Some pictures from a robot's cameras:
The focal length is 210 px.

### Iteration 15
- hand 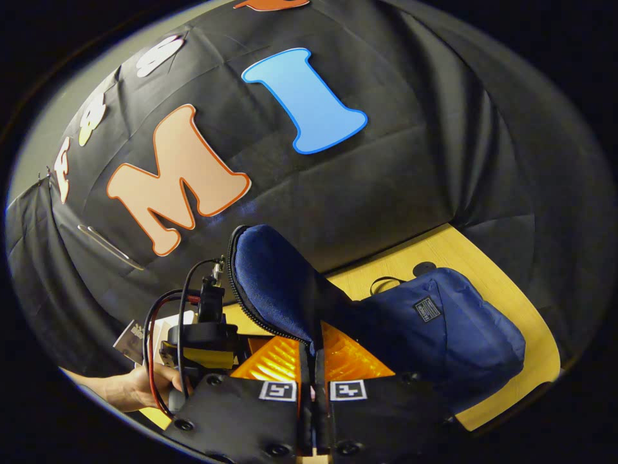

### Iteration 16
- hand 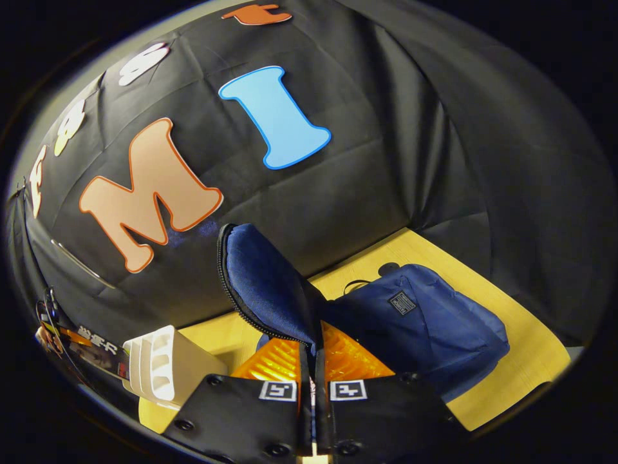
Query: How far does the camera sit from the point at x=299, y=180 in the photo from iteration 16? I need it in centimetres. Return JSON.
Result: {"answer_cm": 41.6}
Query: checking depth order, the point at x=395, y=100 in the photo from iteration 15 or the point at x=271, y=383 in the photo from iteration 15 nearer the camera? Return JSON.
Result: {"answer": "point at x=271, y=383 in the photo from iteration 15"}

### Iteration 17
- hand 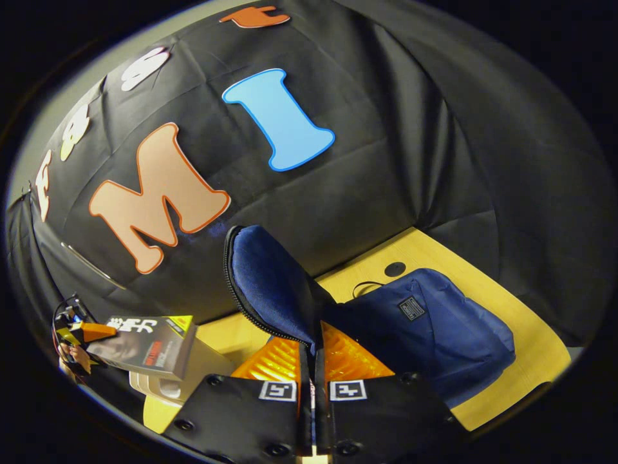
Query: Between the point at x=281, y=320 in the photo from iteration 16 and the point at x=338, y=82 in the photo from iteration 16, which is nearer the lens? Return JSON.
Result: {"answer": "point at x=281, y=320 in the photo from iteration 16"}

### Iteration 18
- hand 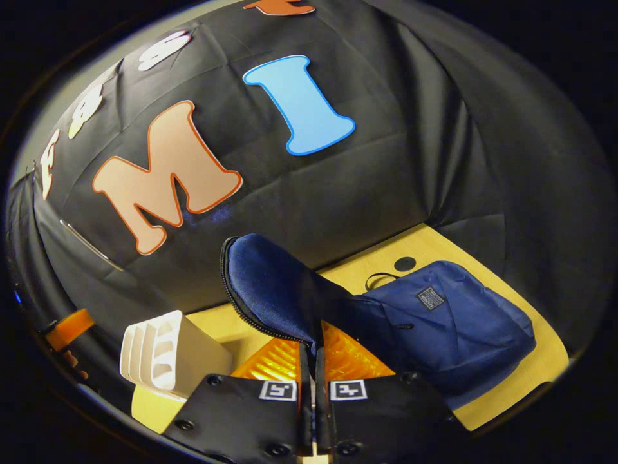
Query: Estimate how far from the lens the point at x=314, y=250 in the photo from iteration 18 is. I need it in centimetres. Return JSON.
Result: {"answer_cm": 50.4}
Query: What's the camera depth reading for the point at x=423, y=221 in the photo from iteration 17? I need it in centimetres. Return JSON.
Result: {"answer_cm": 52.3}
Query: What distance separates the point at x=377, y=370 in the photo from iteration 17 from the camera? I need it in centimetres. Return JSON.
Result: {"answer_cm": 7.2}
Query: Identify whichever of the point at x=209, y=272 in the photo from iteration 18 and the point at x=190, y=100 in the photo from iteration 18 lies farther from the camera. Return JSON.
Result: {"answer": "point at x=209, y=272 in the photo from iteration 18"}
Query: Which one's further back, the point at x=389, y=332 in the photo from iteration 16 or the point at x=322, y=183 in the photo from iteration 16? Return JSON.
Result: {"answer": "point at x=322, y=183 in the photo from iteration 16"}
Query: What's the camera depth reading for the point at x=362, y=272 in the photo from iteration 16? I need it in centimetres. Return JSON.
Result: {"answer_cm": 49.3}
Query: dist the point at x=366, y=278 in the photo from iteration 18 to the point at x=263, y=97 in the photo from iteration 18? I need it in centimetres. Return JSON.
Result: {"answer_cm": 50.5}
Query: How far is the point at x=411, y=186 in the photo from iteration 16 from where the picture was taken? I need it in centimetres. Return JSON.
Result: {"answer_cm": 48.4}
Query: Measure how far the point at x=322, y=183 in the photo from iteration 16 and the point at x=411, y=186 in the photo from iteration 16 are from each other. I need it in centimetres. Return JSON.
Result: {"answer_cm": 24.8}
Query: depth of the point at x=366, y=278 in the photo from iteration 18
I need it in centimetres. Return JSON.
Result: {"answer_cm": 46.7}
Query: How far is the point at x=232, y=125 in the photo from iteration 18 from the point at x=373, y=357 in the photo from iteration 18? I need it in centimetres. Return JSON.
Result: {"answer_cm": 43.7}
